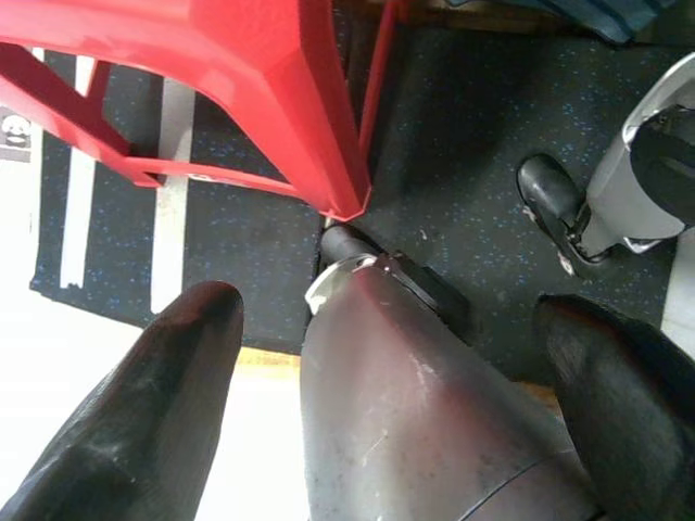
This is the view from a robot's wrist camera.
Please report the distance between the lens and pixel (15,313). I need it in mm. Pixel (15,313) sits about 601 mm away.
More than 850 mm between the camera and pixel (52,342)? No.
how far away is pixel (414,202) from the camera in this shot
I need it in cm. Close to 65 cm.
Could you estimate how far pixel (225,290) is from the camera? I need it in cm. Looks like 10 cm.
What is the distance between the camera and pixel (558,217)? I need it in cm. The depth is 60 cm.
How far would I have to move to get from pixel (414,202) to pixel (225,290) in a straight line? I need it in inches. Approximately 22 in.
